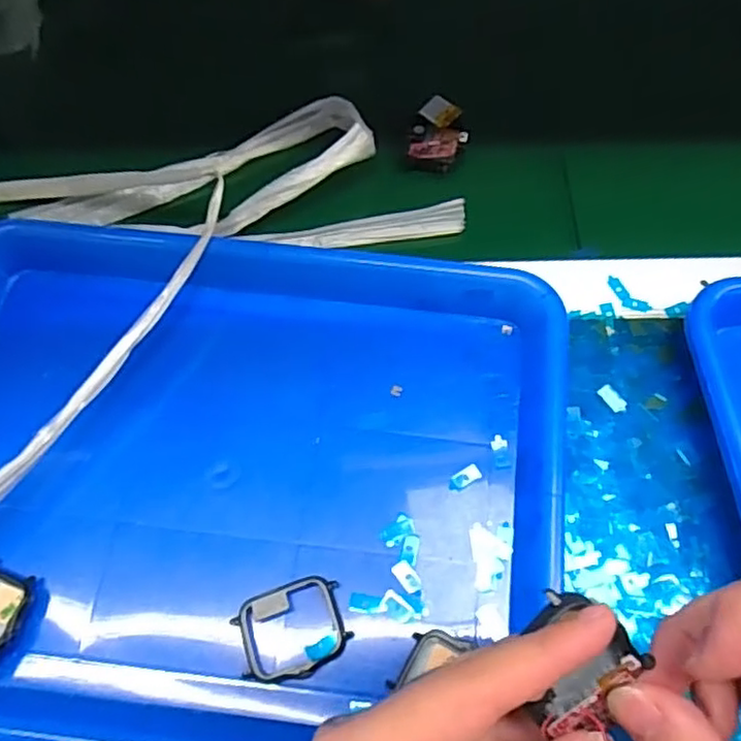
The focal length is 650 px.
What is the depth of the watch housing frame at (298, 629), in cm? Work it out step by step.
Opposite edges: (247, 667), (353, 634)
Actual size ≈ 5.0 cm
Apparent size = √((353 - 247)² + (667 - 634)²) = 111 px
Depth = focal length · actual size / apparent size = 650 · 5.0 / 111 = 29.3 cm
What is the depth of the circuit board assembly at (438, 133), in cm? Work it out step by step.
Opposite edges: (438, 95), (438, 172)
Actual size ≈ 5.1 cm
Apparent size = 172 - 95 = 77 px
Depth = focal length · actual size / apparent size = 650 · 5.1 / 77 = 43.1 cm
